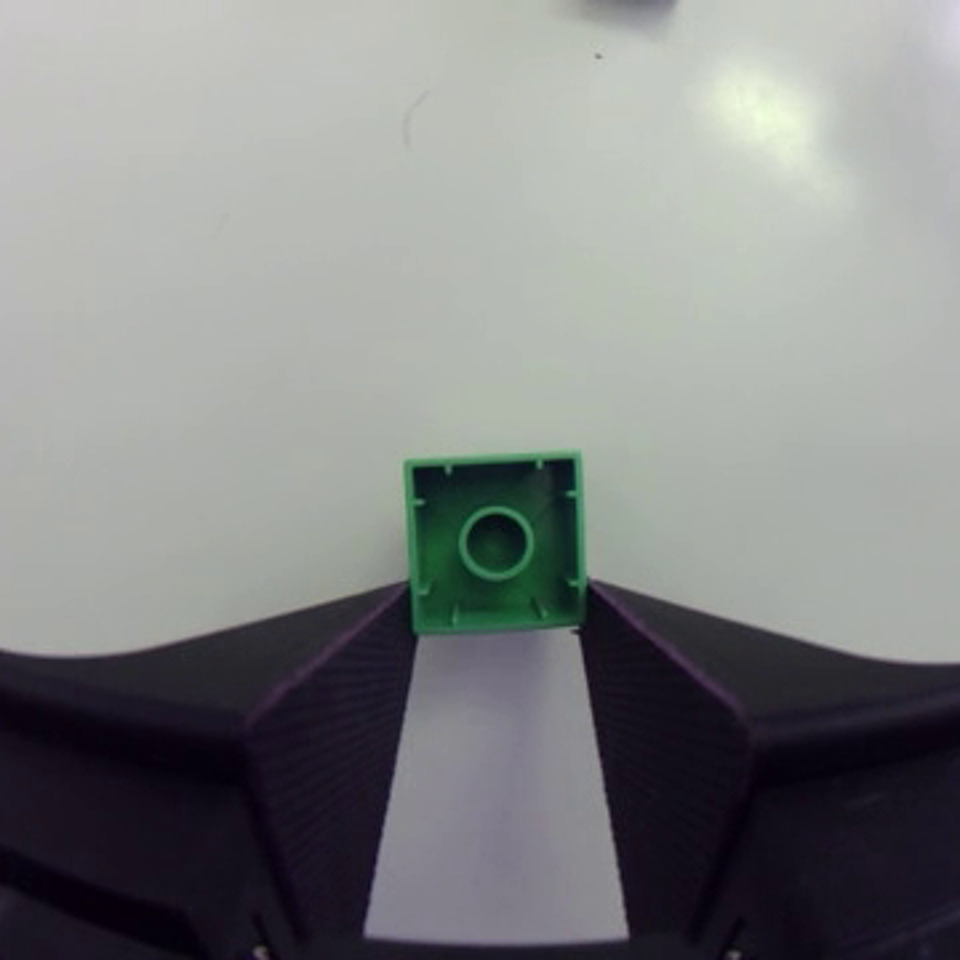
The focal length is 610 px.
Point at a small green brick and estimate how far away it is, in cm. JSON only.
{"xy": [500, 542], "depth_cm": 10.6}
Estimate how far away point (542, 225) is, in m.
0.147
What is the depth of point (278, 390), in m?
0.152
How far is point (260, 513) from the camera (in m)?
0.149
